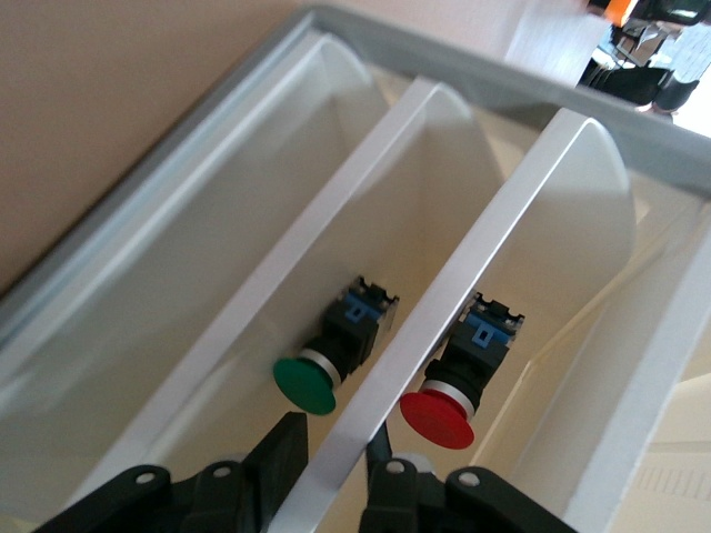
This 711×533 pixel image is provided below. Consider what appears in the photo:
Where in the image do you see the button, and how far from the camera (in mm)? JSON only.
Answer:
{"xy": [451, 418], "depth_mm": 190}

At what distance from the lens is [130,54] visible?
16.6 centimetres

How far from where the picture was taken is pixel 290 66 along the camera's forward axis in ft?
0.68

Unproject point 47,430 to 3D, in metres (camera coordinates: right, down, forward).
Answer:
(-0.140, 0.072, 0.192)

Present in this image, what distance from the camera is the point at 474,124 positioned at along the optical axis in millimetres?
207

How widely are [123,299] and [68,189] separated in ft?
0.17

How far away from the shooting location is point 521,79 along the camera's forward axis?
0.18m

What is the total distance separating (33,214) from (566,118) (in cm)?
21.5

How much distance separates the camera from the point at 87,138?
16.9 centimetres

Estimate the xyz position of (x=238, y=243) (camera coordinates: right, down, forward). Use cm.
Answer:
(-6.6, -1.5, 23.4)

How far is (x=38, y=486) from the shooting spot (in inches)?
7.74

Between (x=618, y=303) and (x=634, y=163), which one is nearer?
(x=634, y=163)

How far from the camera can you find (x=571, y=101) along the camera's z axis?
176 millimetres

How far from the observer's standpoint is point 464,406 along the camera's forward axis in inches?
7.39

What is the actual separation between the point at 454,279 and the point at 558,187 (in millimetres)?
94

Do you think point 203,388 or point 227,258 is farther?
point 227,258

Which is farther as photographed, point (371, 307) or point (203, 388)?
point (371, 307)

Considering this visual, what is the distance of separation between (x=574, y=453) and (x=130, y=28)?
226mm
